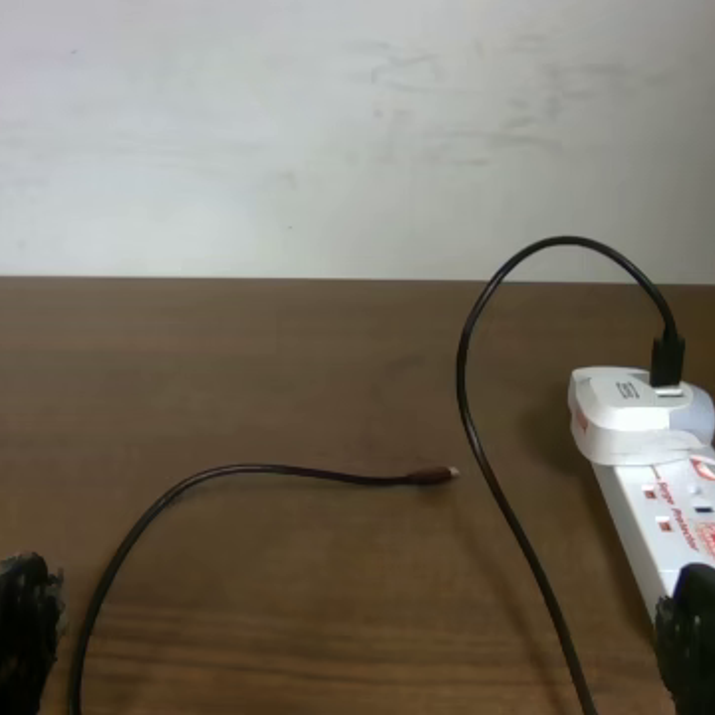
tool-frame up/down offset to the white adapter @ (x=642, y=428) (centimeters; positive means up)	-10
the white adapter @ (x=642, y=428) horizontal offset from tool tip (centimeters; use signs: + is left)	-14
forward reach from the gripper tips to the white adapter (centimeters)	22
